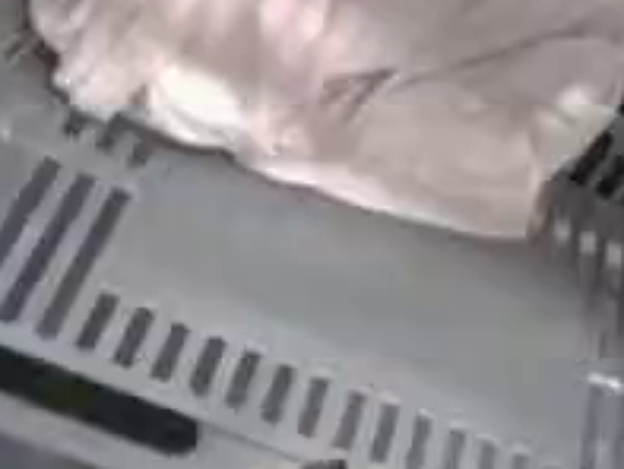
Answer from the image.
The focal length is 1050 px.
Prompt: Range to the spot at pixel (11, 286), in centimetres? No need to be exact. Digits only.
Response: 47

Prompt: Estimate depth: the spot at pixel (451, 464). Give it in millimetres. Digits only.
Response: 488

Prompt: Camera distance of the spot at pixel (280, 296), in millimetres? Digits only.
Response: 515

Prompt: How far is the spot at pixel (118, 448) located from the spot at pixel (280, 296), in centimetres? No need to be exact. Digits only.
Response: 11

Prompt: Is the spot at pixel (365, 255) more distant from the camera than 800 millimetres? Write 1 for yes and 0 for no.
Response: 0

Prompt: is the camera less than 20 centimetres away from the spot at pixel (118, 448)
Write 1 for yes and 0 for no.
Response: 0

